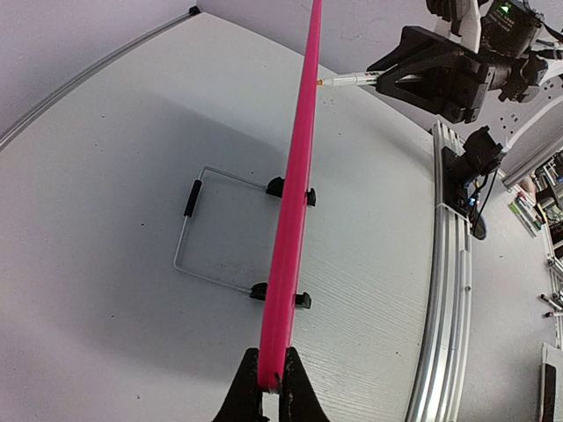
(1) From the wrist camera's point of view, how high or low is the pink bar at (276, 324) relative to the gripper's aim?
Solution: Up by 32 millimetres.
